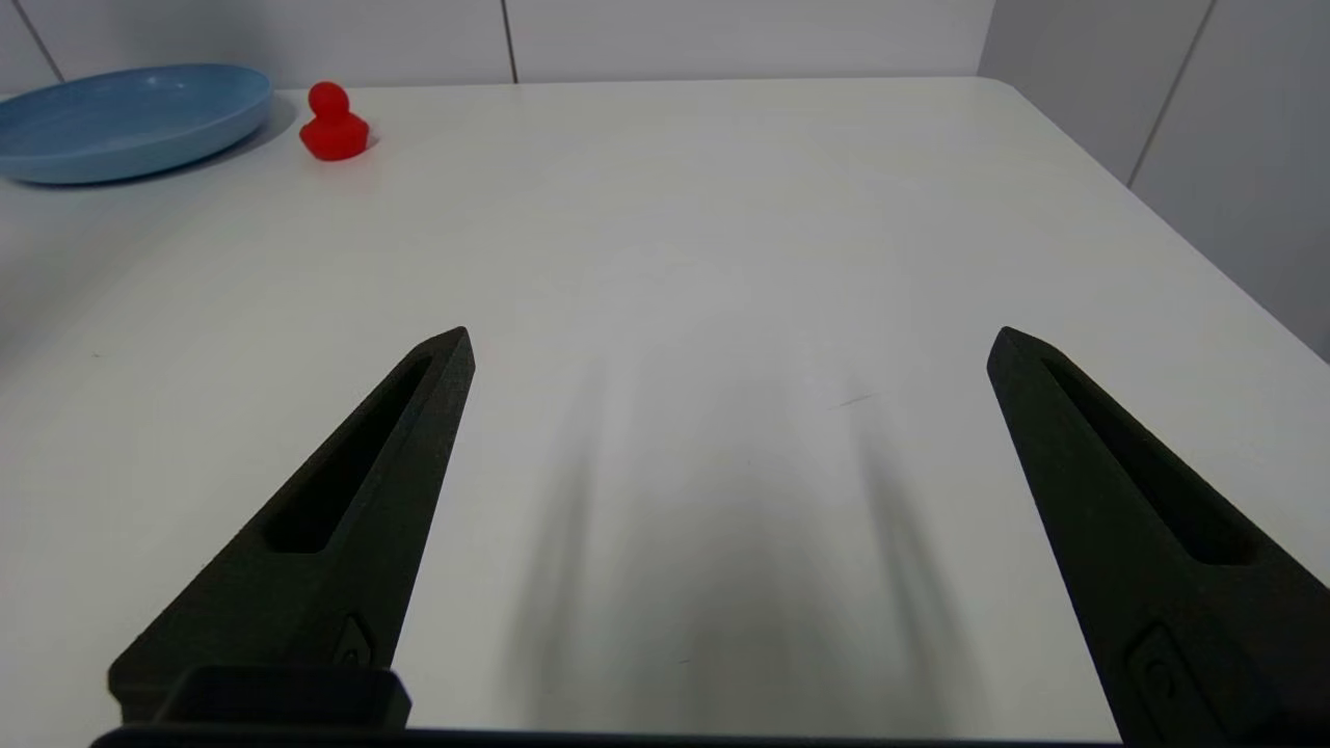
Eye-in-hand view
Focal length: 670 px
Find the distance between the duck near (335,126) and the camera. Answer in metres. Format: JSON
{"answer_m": 0.444}
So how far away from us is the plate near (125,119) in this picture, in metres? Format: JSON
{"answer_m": 0.505}
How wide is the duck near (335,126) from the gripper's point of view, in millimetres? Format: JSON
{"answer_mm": 38}
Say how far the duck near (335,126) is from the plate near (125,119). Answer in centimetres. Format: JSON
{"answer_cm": 20.1}
